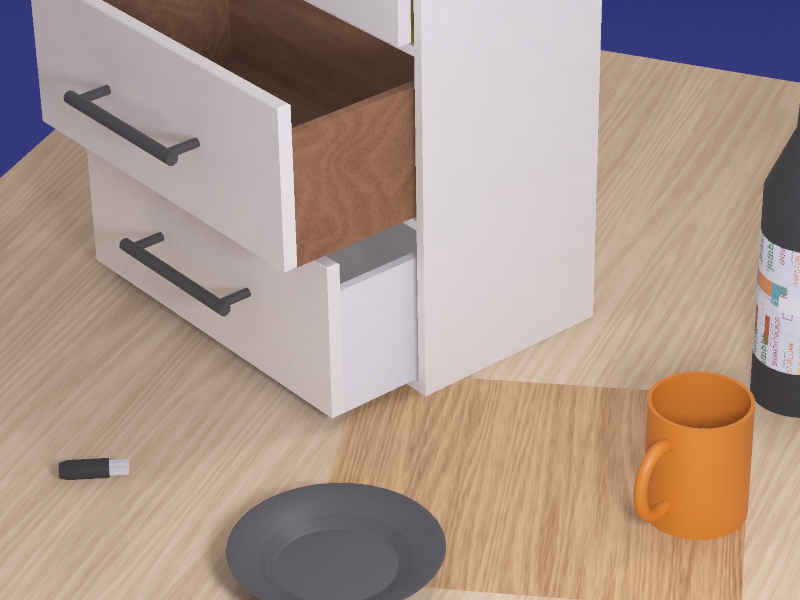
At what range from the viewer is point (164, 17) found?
7.108 feet

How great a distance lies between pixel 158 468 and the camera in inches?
78.25

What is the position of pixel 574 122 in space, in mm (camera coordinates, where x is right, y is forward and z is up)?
(139, 2051, 141)

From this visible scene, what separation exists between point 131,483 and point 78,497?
0.139ft

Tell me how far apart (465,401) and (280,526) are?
0.23 metres

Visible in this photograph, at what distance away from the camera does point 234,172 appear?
1929mm

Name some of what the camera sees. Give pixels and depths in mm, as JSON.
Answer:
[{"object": "mug", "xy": [696, 456], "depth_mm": 1859}, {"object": "plate", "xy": [336, 545], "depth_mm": 1891}]

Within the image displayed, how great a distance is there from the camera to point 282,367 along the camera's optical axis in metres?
2.05

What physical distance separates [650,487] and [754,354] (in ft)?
0.64

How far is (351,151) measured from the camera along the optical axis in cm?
192.1

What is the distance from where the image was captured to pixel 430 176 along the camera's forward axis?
196.7 centimetres

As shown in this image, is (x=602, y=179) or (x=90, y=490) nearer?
(x=90, y=490)

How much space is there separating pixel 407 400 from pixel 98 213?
33.8 cm

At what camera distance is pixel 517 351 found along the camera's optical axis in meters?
2.12

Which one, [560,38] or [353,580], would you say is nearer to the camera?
[353,580]

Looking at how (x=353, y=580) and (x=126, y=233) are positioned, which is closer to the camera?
(x=353, y=580)

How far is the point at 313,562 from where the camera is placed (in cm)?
187.4

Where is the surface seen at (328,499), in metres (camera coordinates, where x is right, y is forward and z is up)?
(-0.053, 1.921, -0.149)
